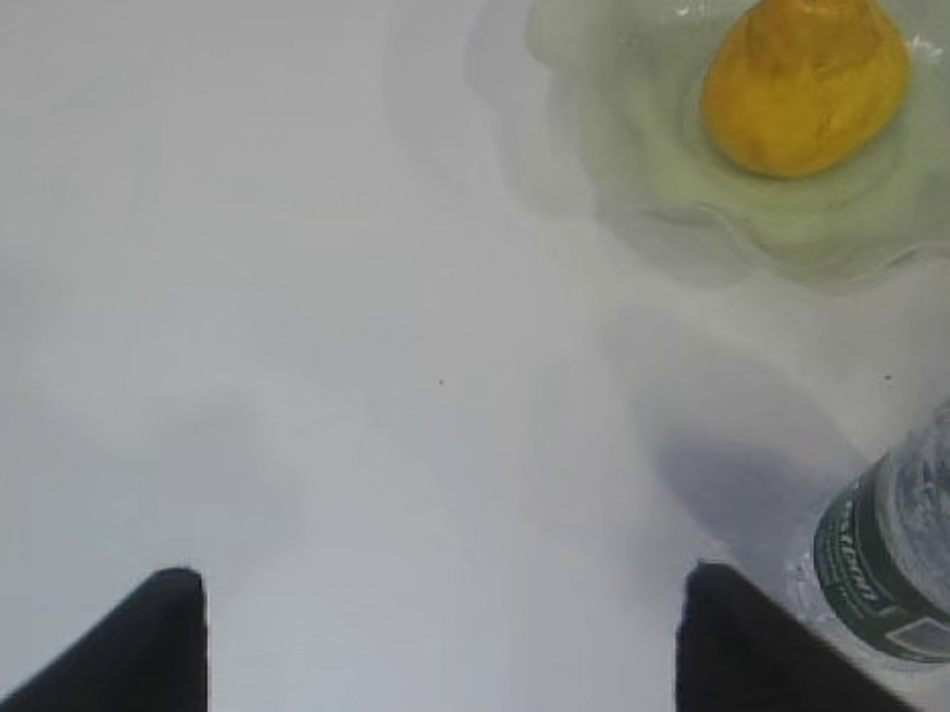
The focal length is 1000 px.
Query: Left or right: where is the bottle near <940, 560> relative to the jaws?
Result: right
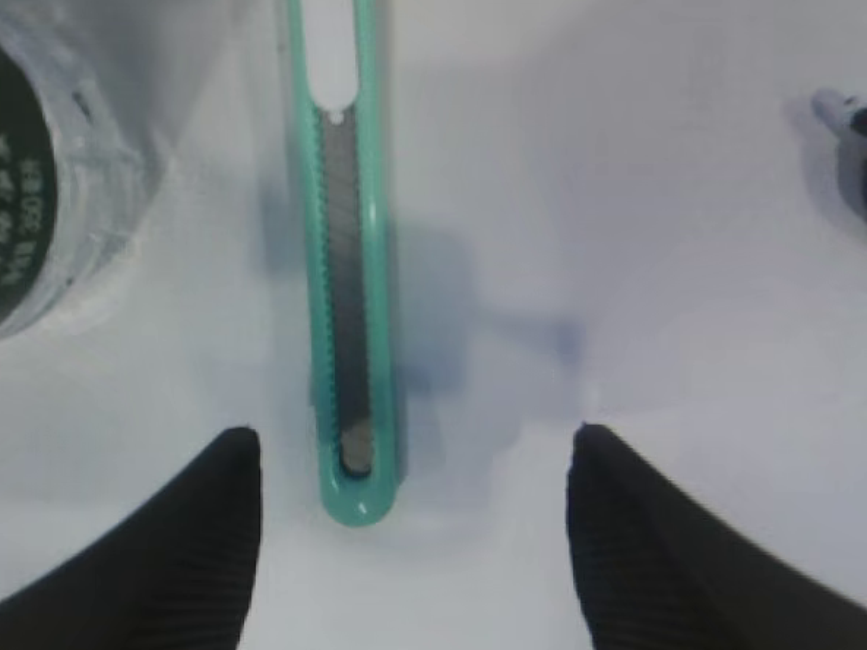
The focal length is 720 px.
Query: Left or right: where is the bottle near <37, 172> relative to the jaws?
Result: left
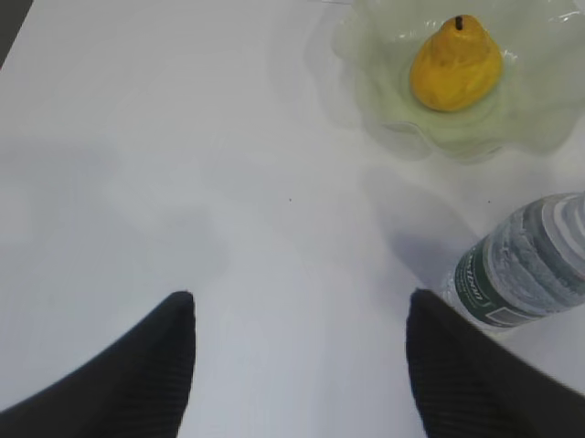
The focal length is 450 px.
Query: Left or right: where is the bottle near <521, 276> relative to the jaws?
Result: right
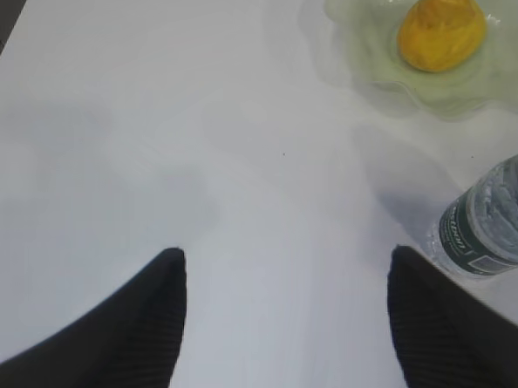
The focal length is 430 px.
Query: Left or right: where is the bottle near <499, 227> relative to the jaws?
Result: right
